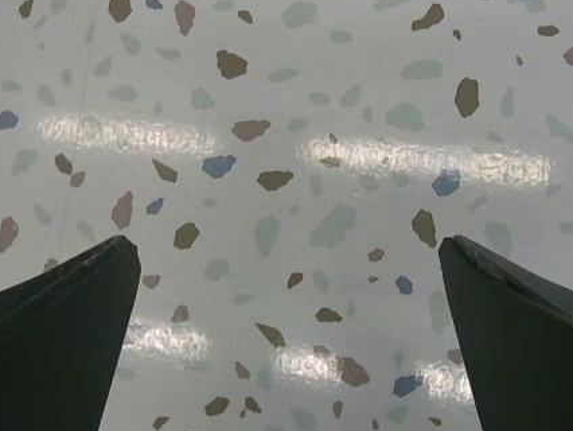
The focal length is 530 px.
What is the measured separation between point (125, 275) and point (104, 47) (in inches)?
8.20

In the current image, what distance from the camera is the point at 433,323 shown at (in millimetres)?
268

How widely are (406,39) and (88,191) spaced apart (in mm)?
195

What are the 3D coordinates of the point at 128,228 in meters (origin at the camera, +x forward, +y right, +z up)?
(0.296, -0.088, -0.007)

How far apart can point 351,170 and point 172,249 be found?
0.106m

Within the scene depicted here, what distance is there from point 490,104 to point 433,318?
0.371ft

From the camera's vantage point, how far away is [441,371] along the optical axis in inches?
10.50

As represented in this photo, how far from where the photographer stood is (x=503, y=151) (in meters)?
0.266

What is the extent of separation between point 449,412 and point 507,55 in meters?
0.183

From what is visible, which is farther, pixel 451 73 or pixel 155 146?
pixel 155 146

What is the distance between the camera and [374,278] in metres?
0.274

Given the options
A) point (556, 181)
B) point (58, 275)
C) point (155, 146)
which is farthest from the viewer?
point (155, 146)

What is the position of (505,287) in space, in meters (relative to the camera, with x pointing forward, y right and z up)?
(0.106, 0.044, -0.014)

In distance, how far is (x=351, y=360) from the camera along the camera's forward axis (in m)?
0.274

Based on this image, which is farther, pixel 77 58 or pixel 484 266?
pixel 77 58

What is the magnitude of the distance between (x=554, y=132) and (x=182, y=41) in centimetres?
20.6

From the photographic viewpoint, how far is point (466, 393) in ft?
0.868

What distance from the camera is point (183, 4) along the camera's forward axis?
0.297 meters

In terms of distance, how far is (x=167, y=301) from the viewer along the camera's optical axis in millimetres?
290

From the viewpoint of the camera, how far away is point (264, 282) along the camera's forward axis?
283 millimetres

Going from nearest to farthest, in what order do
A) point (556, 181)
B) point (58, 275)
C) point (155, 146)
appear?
1. point (58, 275)
2. point (556, 181)
3. point (155, 146)

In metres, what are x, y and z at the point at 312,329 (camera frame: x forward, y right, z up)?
(0.277, 0.014, -0.059)

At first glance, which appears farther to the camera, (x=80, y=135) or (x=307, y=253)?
(x=80, y=135)
